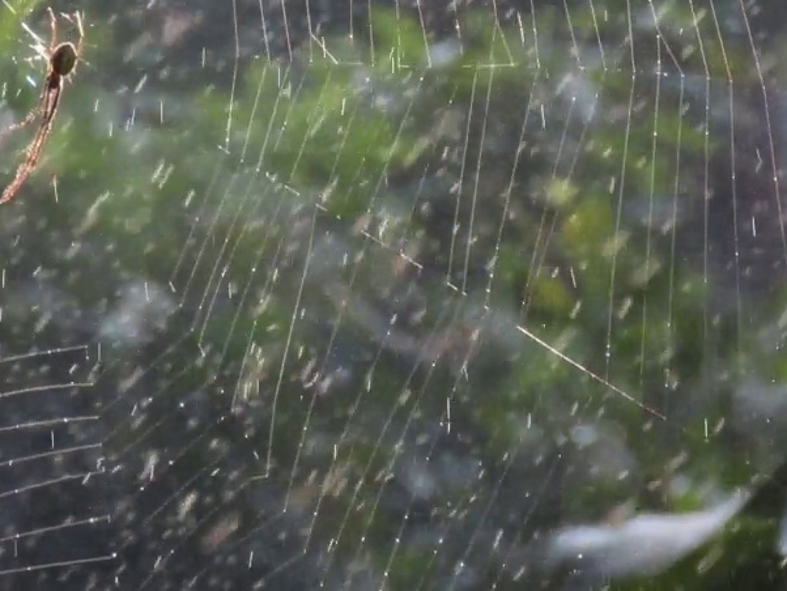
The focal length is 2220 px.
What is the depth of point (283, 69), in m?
0.449
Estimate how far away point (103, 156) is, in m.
0.458
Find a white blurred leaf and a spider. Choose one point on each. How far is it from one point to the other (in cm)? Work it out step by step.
White blurred leaf: at (641, 541), depth: about 45.7 cm
Spider: at (46, 98), depth: about 45.5 cm
Gap in the image plane: about 15.2 cm
Depth gap = 45.7 - 45.5 = 0.2 cm
Straight-line distance = sqrt(gap in the image plane^2 + depth gap^2) = sqrt(15.2^2 + 0.2^2) = 15.2 cm
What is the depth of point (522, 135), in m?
0.448
